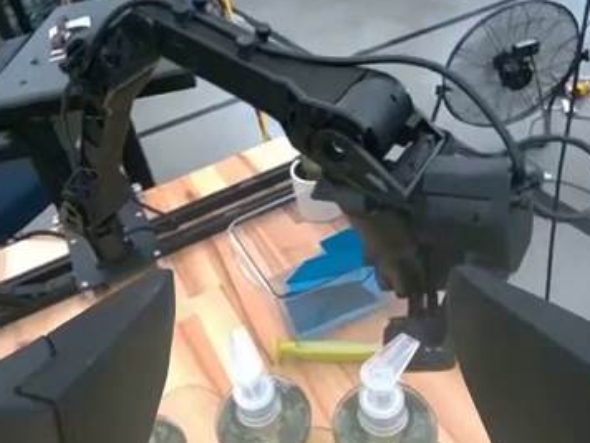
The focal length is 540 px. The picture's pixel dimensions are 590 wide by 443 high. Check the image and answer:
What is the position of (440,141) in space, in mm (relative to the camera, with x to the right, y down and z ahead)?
(103, -57, 388)

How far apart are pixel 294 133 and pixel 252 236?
0.425 m

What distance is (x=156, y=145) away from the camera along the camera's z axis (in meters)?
2.809

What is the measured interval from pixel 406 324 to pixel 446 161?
0.495ft

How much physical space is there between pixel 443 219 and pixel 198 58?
217mm

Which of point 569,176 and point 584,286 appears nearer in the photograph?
point 584,286

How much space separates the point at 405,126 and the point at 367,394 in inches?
7.27

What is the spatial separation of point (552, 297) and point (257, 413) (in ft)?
5.247

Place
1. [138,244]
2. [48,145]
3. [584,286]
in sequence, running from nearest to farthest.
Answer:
1. [138,244]
2. [48,145]
3. [584,286]

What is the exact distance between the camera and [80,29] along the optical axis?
1.218m

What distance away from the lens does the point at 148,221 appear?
0.817 meters

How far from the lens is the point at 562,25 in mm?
2064

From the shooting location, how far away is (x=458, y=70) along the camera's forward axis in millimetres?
2184

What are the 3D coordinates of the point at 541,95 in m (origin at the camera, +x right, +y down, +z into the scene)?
(1.007, -0.520, 2.233)

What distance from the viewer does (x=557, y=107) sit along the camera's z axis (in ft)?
8.132

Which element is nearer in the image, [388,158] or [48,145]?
[388,158]

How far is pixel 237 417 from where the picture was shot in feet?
1.108

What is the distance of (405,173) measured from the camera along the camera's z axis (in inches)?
14.52

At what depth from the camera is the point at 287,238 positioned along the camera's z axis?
78.1 centimetres

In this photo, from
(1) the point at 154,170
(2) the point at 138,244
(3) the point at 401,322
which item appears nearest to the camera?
(3) the point at 401,322

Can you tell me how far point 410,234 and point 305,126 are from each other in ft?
0.362

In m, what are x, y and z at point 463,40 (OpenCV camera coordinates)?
(0.660, -0.713, 2.118)
